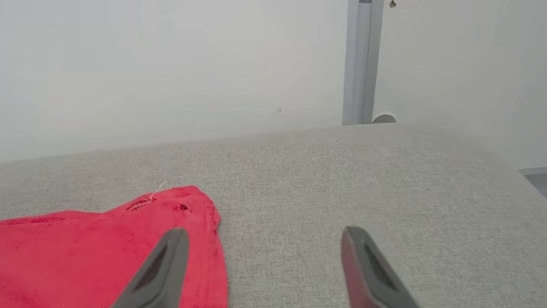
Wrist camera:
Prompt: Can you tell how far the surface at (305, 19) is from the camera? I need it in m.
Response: 0.528 m

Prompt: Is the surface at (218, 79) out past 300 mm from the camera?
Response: yes

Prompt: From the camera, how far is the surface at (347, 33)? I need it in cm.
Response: 54.4 cm

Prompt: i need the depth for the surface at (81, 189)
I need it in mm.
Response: 337 mm

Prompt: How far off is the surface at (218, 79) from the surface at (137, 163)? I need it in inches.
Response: 8.9 in

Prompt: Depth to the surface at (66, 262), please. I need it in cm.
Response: 26.2 cm

